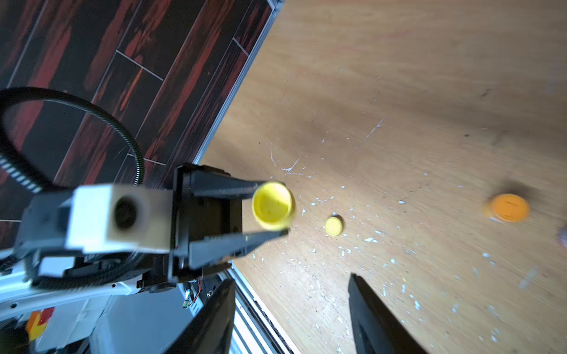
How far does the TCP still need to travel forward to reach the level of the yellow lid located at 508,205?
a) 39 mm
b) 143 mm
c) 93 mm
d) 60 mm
b

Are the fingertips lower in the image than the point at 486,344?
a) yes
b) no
b

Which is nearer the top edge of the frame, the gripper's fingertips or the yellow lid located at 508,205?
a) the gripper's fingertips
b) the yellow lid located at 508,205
b

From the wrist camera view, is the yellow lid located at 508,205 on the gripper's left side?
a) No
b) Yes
a

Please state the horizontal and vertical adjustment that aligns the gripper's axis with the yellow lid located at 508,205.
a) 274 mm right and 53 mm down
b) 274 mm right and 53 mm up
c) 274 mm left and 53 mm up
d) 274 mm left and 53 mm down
a

